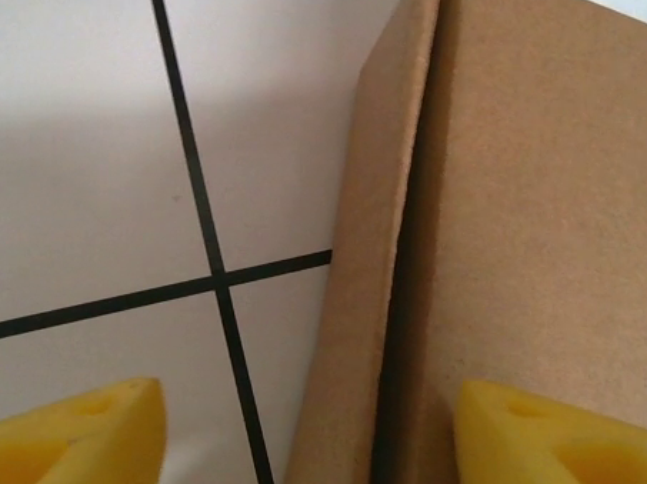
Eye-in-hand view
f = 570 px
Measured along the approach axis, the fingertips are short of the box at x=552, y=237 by 3 cm.
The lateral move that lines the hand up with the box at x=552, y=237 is 5 cm right.
